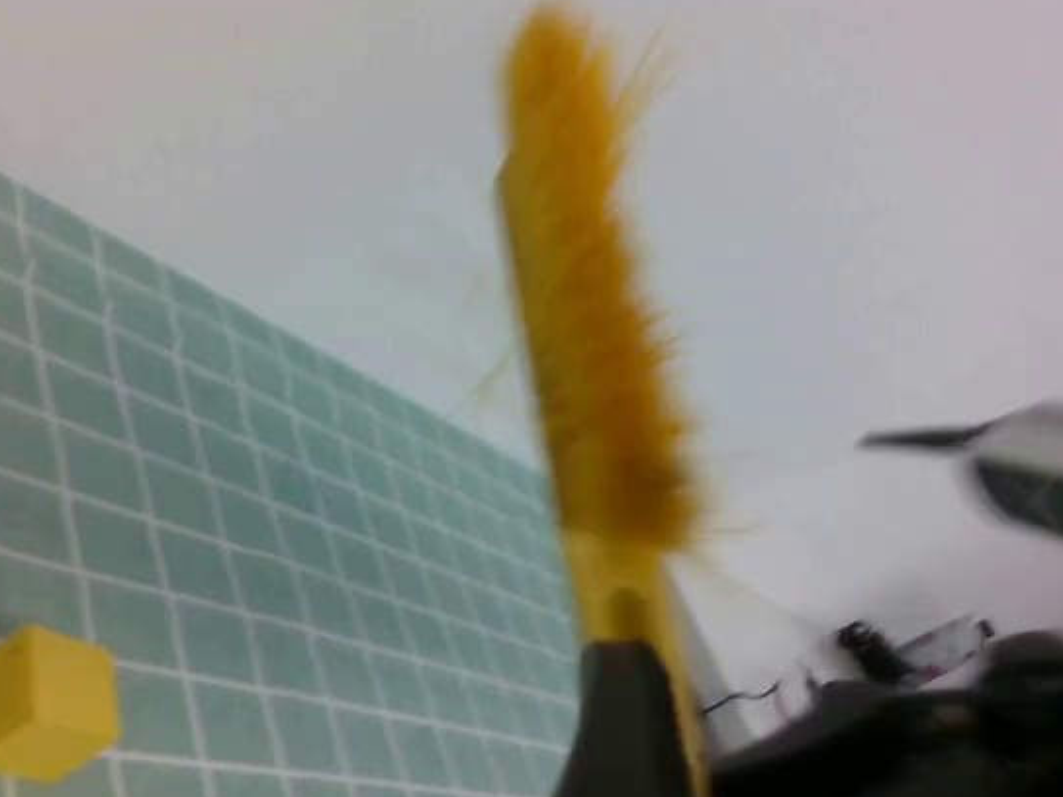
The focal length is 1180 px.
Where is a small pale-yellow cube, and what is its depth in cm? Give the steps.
Position in the image: (40, 694)
Opposite edges: (37, 627), (42, 780)
Apparent size = sqrt((42 - 37)**2 + (780 - 627)**2) = 153 px
Actual size ~ 5.6 cm
Distance = focal length * actual size / apparent size = 1180 * 5.6 / 153 = 43.2 cm
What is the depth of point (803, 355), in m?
1.060
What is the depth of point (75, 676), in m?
0.416
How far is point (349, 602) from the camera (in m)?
0.684
